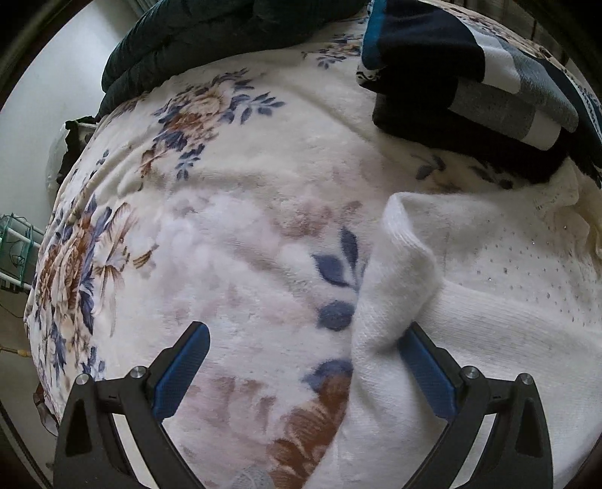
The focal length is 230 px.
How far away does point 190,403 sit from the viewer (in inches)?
4.70

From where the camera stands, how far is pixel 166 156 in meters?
0.189

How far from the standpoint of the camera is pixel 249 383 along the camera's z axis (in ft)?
0.390

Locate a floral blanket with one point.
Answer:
[225, 210]

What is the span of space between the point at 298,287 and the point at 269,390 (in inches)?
2.51

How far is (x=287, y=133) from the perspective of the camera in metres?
0.163

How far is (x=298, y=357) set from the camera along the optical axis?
0.120 meters

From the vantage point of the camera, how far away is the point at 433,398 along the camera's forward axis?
67 mm

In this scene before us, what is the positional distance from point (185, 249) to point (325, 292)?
10.5 cm

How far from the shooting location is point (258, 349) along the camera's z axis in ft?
0.408

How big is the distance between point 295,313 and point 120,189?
0.249 meters

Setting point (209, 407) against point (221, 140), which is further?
point (221, 140)

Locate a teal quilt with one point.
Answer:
(196,34)

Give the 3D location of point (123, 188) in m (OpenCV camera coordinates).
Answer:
(-0.206, -0.078, 0.200)

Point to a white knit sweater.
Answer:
(489,301)

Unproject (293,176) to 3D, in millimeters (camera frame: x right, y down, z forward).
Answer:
(-5, -54, 150)

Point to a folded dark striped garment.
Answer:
(470, 75)

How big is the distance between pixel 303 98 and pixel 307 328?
7.45 inches

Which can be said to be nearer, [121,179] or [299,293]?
[299,293]

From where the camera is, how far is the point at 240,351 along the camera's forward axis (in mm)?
125
